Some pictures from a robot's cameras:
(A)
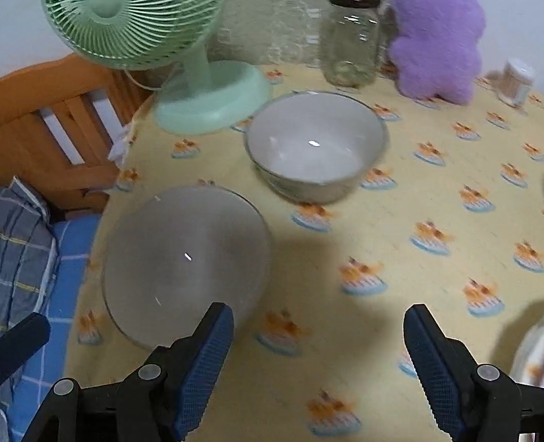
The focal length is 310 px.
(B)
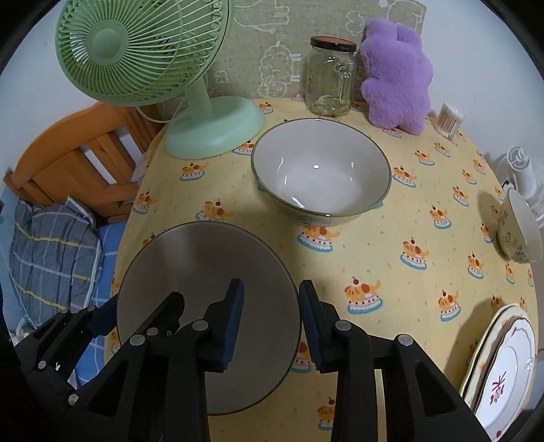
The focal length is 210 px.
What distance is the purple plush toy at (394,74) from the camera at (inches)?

9 inches

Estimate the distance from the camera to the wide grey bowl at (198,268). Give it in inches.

6 inches

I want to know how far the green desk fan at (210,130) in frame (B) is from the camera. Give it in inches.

11 inches

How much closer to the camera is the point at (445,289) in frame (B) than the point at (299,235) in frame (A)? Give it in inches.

5 inches

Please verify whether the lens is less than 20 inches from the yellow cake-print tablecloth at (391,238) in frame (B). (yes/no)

yes

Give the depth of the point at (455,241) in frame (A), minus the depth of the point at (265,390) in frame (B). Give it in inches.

7 inches

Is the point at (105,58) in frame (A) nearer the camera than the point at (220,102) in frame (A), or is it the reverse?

the point at (105,58) in frame (A)

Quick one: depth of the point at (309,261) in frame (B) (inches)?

8 inches

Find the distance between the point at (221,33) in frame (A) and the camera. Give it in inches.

17 inches

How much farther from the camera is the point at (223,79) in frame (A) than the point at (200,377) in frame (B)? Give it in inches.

14 inches

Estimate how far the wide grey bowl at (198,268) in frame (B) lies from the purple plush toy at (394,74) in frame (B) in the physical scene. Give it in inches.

15 inches

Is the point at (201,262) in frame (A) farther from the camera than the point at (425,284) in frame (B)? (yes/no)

yes

